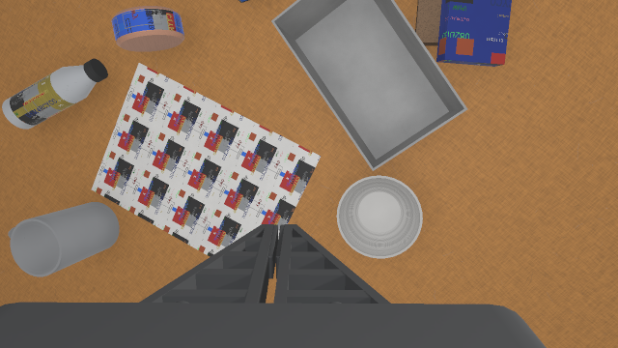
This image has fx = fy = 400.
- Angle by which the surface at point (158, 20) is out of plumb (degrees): 42
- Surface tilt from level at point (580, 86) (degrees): 0
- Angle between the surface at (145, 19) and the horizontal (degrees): 27
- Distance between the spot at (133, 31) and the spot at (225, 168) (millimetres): 208
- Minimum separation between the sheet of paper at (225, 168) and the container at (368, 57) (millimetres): 56
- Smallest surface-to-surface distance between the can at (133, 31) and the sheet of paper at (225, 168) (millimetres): 25
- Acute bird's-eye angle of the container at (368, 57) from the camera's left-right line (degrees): 55
